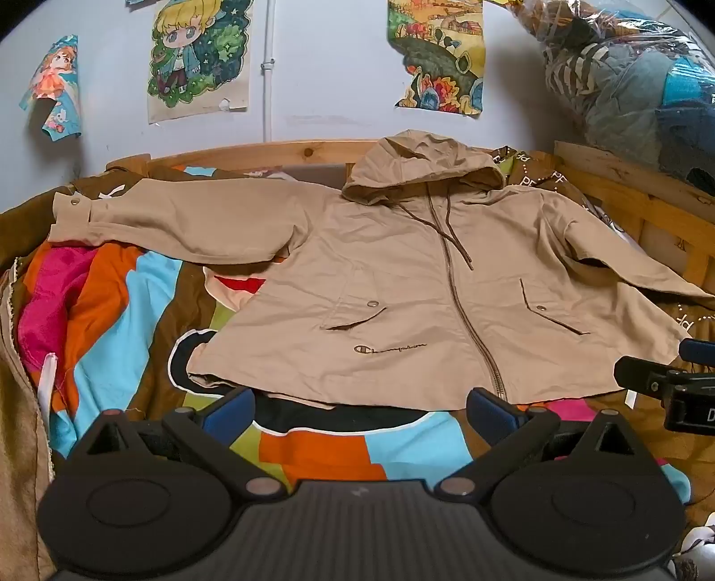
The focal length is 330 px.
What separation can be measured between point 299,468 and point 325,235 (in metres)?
0.42

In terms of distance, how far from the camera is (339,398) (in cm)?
28.9

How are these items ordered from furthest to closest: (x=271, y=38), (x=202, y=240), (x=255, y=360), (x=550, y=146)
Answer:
1. (x=550, y=146)
2. (x=271, y=38)
3. (x=202, y=240)
4. (x=255, y=360)

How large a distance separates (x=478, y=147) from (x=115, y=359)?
82.5cm

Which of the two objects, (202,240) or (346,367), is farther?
(202,240)

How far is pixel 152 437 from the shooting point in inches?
2.89

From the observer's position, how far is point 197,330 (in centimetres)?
34.8

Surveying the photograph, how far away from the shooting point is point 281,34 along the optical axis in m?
0.54

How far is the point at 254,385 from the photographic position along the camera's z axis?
0.938 feet

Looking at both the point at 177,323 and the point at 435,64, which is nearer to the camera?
the point at 177,323

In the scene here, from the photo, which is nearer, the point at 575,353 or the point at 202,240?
the point at 575,353

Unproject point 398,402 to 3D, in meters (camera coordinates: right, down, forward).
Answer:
(0.032, 0.080, 0.284)

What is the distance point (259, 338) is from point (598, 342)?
0.41 metres

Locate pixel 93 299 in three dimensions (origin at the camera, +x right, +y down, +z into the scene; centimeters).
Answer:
(-27.0, -1.1, 25.3)

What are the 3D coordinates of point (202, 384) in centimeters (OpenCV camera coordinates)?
(-15.6, 7.2, 29.4)

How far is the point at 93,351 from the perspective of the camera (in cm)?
22.5

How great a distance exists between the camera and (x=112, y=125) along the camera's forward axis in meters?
0.55

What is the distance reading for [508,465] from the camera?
0.206 ft

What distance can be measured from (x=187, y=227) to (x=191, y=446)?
1.414ft

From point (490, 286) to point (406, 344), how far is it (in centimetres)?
20.1

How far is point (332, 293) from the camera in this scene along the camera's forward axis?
0.44 metres

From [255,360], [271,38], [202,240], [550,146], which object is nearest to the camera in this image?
[255,360]

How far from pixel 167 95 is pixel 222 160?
247 mm
